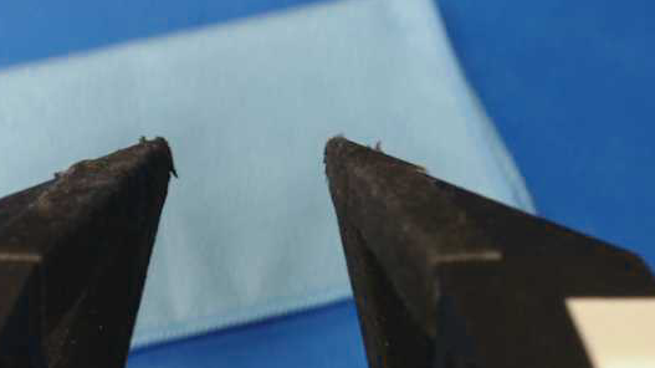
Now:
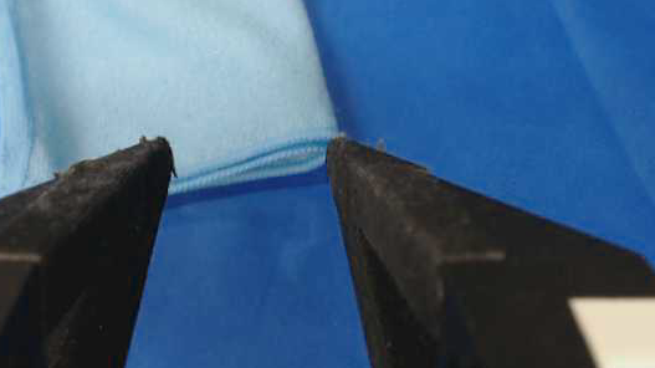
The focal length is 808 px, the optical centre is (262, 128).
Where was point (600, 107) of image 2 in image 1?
hidden
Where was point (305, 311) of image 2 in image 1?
out of view
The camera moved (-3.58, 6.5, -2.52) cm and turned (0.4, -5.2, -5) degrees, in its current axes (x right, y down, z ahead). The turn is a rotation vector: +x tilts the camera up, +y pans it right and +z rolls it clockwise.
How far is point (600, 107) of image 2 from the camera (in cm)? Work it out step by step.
In image 1: hidden, so can't triangulate
Depth by eye ≈ 35.4 cm
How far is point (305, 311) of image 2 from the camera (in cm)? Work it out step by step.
In image 1: out of view, so can't triangulate
Depth by eye ≈ 30.6 cm
